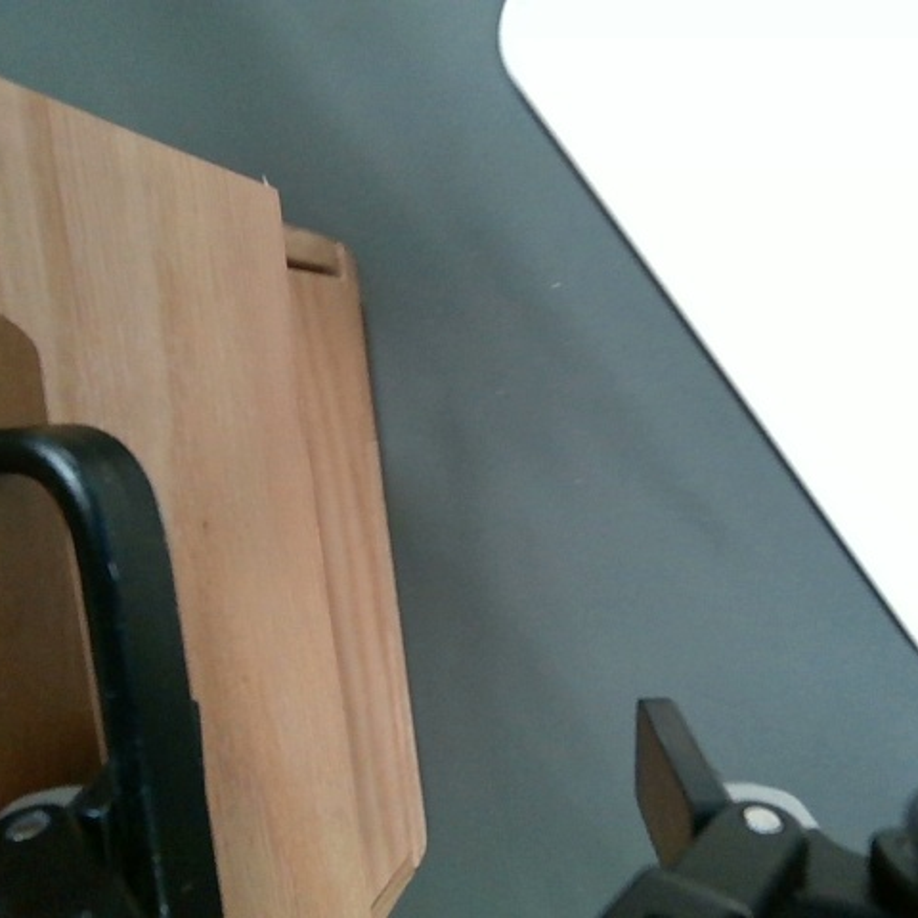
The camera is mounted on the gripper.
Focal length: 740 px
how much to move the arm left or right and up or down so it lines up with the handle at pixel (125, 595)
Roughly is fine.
left: 4 centimetres, up: 4 centimetres
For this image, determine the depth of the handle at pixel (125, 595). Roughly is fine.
about 11 centimetres
